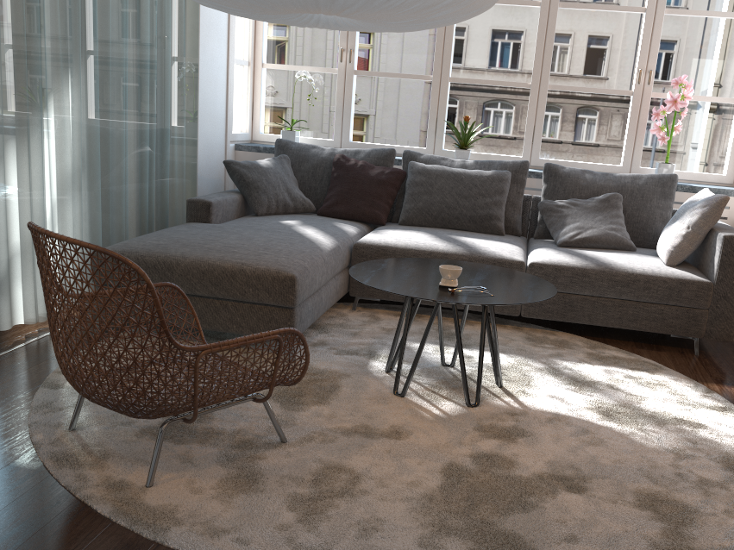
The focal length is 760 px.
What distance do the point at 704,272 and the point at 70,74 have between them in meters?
3.32

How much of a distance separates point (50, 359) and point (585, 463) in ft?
7.15

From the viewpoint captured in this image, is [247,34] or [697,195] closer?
[697,195]

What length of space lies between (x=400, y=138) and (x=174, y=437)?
5987 centimetres

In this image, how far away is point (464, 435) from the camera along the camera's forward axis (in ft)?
8.83

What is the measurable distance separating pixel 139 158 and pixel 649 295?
281cm

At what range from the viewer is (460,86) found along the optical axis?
59977mm

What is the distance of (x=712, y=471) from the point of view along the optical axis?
2.54 metres

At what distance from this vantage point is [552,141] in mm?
57408

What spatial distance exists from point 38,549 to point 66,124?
2.21 metres

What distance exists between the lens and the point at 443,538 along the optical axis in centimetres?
201

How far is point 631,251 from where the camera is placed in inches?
174

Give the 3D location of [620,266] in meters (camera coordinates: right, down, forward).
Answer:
(1.34, -0.04, 4.00)

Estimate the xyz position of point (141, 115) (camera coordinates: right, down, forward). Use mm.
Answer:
(-1204, -849, 4182)

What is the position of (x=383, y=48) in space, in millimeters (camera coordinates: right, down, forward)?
(1311, -17685, 60811)

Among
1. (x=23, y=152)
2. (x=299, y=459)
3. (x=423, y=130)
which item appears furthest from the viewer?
(x=423, y=130)

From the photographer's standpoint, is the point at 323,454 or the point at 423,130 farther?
the point at 423,130

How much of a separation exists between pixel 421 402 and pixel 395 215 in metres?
2.16

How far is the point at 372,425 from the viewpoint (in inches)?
107

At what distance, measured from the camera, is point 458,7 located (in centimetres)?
294

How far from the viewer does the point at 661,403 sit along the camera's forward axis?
3152 mm

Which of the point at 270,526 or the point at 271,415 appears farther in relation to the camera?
the point at 271,415

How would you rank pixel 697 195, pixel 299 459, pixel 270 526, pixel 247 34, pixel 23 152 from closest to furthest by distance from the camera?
1. pixel 270 526
2. pixel 299 459
3. pixel 23 152
4. pixel 697 195
5. pixel 247 34
